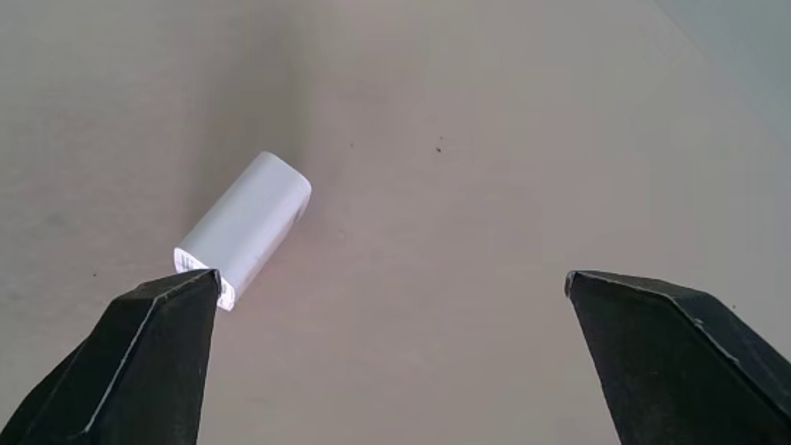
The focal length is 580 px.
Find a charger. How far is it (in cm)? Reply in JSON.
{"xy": [246, 230], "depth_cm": 19.6}
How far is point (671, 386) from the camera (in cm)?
7.4
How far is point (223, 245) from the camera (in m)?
0.191
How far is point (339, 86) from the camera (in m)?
0.248
